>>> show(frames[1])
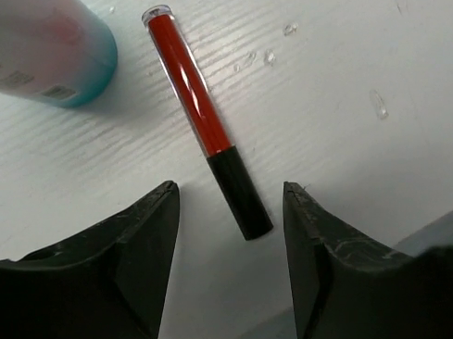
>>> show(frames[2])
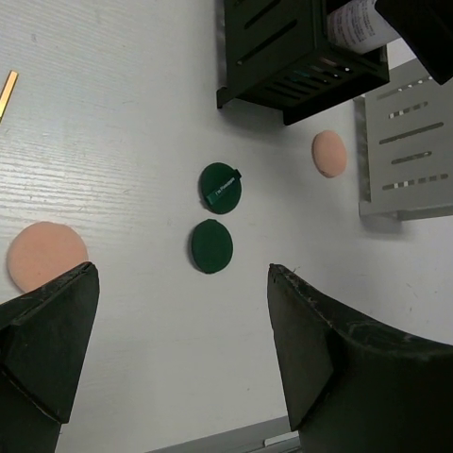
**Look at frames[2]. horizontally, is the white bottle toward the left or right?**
Right.

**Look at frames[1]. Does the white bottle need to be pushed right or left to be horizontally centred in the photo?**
Right.

